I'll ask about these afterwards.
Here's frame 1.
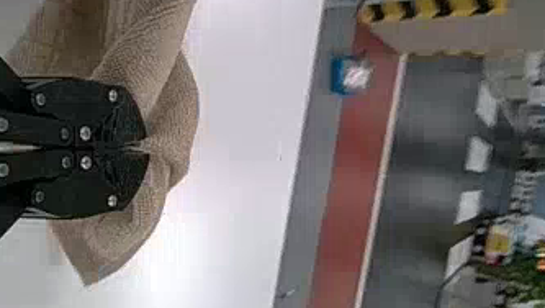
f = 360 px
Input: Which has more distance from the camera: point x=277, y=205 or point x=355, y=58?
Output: Point x=355, y=58.
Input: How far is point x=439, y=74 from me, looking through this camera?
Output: Roughly 4.09 meters from the viewpoint.
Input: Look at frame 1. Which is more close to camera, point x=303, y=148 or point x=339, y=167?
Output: Going with point x=303, y=148.
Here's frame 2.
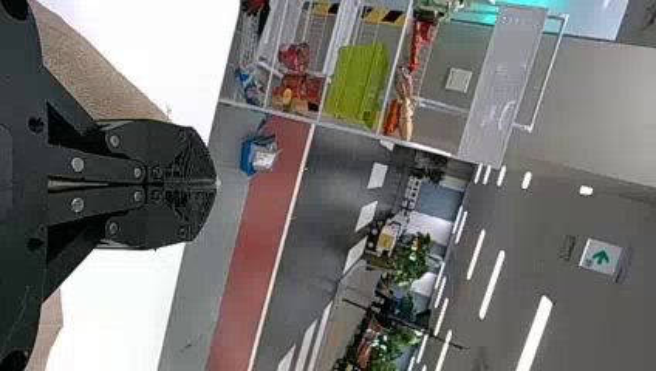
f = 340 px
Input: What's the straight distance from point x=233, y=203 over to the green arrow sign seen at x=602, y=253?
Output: It comes to 2.77 meters.
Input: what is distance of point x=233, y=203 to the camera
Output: 2.28 meters from the camera.
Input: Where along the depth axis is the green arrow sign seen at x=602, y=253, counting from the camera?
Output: Around 2.52 meters.
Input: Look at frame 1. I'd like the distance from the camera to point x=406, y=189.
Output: 3.72 meters from the camera.
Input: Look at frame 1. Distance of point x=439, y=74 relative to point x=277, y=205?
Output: Just about 4.18 meters.
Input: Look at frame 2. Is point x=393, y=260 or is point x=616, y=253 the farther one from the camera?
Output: Point x=393, y=260 is the farther one.
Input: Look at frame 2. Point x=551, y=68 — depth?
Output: Estimated at 1.81 meters.
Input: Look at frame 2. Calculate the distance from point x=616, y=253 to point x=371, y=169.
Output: Close to 4.46 meters.
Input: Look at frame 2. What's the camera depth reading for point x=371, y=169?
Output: Maybe 6.68 meters.
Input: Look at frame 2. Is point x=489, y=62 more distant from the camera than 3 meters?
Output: No.
